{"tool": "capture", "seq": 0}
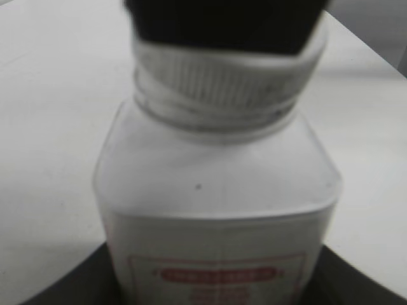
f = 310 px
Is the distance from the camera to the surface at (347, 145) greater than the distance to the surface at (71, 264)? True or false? true
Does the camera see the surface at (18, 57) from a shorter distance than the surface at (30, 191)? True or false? false
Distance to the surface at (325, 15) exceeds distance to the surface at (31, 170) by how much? The surface at (325, 15) is farther by 33.2 cm.
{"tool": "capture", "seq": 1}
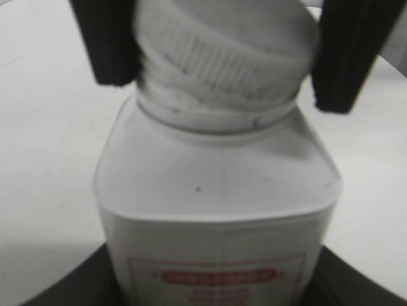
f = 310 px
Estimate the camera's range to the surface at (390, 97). Depth: 31.3 cm.
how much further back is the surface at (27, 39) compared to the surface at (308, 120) Just about 14.8 cm.
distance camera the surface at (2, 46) The camera is 38.9 cm from the surface at (2, 46).
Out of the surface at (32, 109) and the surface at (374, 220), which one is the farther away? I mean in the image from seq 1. That's the surface at (32, 109).
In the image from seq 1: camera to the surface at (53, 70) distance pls Estimated at 34.0 cm.
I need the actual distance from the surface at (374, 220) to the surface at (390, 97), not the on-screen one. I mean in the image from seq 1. 17.7 cm or so.
